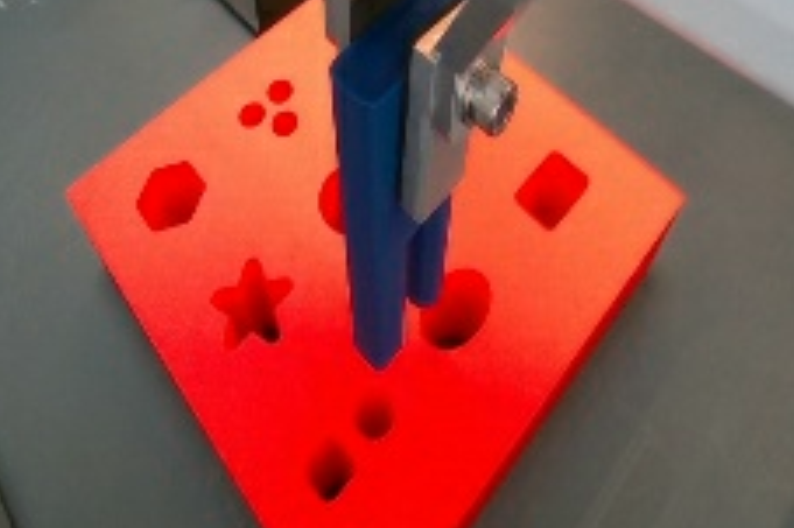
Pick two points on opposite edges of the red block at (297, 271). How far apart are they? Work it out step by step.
Real span ≈ 23.6 cm
Edge pixels: (119, 148), (530, 433)
Span in pixels = √((530 - 119)² + (433 - 148)²) = 500 px
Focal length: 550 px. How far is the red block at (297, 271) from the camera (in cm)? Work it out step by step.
Distance from the camera = focal length × real span / span in pixels = 550 × 23.6 / 500 = 26.0 cm
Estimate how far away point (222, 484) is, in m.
0.27
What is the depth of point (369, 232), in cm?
14.3
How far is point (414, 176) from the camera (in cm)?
12.9
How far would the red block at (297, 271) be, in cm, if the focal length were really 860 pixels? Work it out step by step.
Distance from the camera = focal length × real span / span in pixels = 860 × 23.6 / 500 = 40.6 cm
